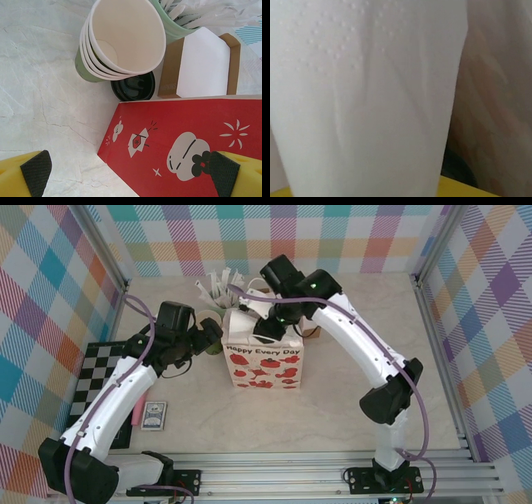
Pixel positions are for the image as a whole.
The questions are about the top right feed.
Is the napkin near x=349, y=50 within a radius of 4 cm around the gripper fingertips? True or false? False.
